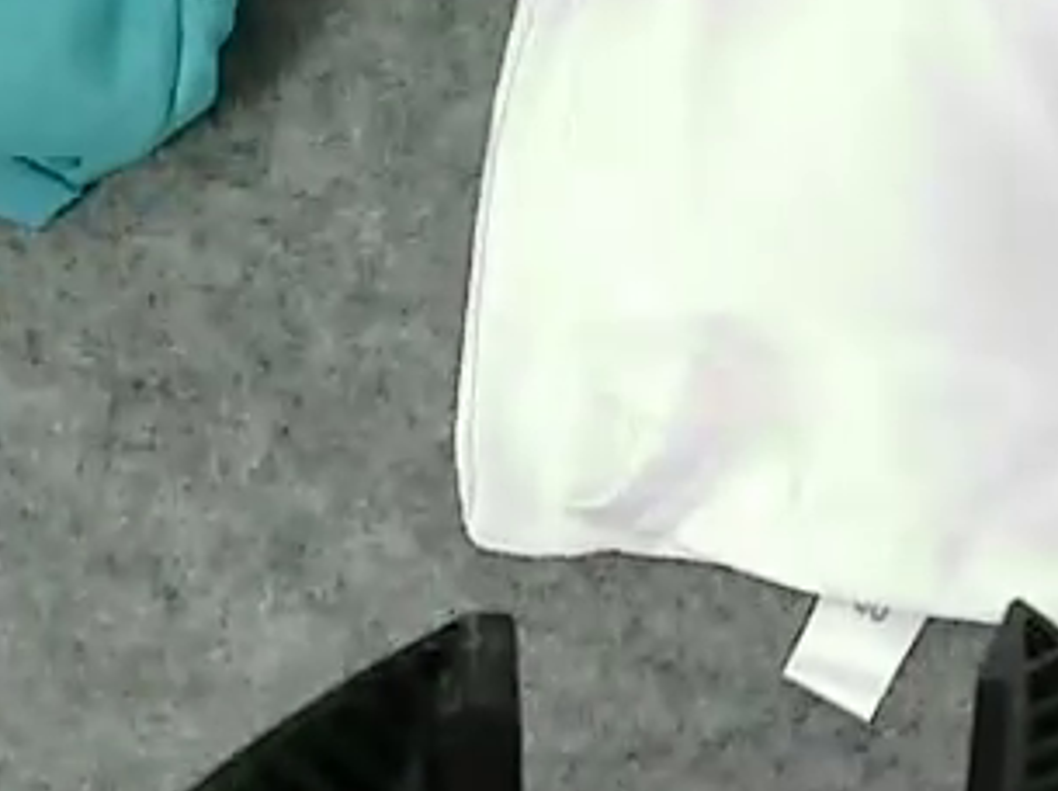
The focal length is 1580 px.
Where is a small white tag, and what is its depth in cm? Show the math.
Position in the image: (848, 653)
Edges: (806, 621), (897, 672)
Size in the image = sqrt((897 - 806)**2 + (672 - 621)**2) = 104 px
True size ~ 1.6 cm
Depth = focal length * true size / size in the image = 1580 * 1.6 / 104 = 24.3 cm
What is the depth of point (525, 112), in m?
0.210
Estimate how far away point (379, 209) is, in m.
0.215
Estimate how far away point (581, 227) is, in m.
0.215
